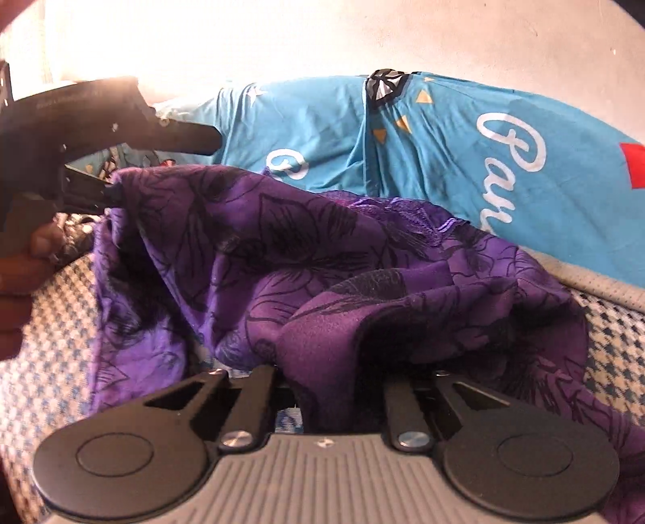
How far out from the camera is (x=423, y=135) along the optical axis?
295 mm

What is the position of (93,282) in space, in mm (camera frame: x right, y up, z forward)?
(-316, -2, 324)

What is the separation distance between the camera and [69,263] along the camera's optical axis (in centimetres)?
36.0

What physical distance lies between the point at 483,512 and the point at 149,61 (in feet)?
2.975

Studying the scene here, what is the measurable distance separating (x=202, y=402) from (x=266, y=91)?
44.5 cm

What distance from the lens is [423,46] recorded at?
29.8 cm

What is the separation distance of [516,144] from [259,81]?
389 mm

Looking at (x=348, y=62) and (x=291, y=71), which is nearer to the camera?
(x=348, y=62)

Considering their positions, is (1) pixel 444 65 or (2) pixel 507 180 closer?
(2) pixel 507 180

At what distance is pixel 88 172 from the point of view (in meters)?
0.554

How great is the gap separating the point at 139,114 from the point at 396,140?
278mm

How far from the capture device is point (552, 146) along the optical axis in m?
0.227

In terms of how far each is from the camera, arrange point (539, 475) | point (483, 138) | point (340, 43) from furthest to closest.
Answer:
point (340, 43) > point (483, 138) > point (539, 475)

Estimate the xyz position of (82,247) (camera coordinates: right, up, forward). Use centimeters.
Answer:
(-39.4, 5.4, 37.2)

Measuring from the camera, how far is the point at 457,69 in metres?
0.297

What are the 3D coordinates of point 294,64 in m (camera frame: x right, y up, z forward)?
(-0.048, 0.355, 0.400)

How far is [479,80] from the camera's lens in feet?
0.950

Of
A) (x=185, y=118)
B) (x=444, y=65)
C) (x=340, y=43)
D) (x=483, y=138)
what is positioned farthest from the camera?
(x=185, y=118)

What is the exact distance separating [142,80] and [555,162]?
36.07 inches

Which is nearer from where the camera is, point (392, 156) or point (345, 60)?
point (392, 156)

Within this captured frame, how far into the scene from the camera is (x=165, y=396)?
70mm

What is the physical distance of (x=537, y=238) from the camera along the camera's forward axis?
27.2cm

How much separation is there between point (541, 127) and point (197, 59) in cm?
63.3
